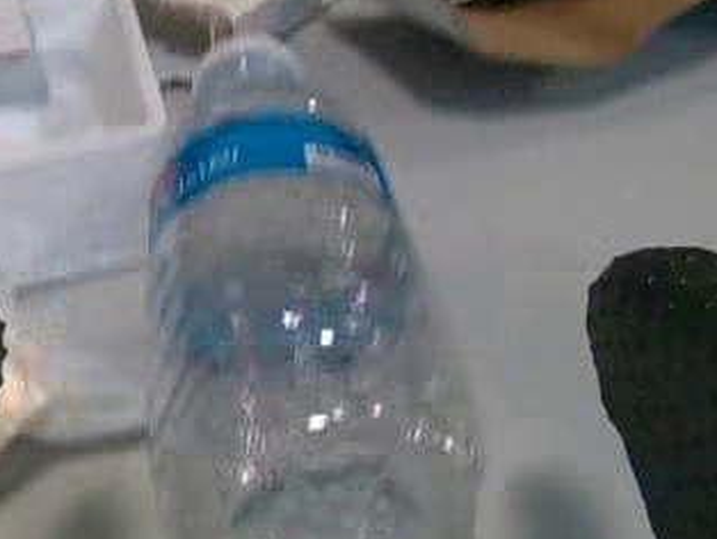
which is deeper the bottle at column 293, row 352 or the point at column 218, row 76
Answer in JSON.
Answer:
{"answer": "point at column 218, row 76"}
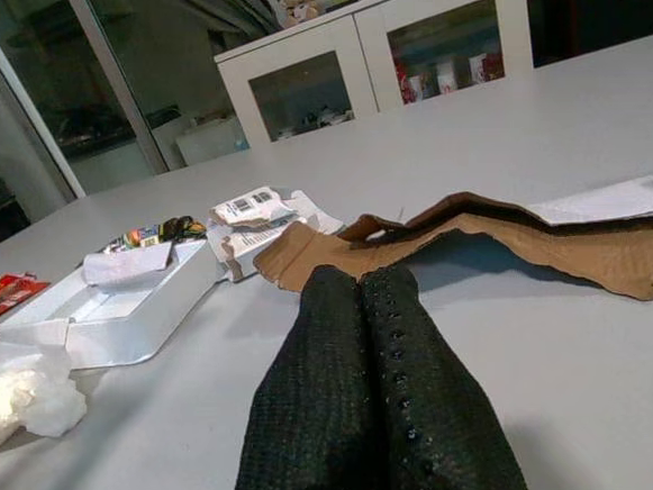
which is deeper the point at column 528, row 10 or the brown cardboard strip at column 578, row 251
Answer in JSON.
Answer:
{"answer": "point at column 528, row 10"}
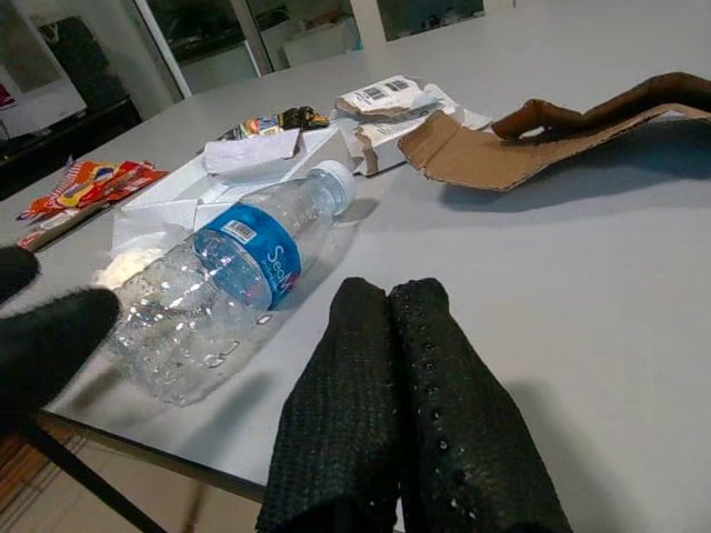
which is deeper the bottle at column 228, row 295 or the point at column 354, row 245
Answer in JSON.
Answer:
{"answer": "point at column 354, row 245"}
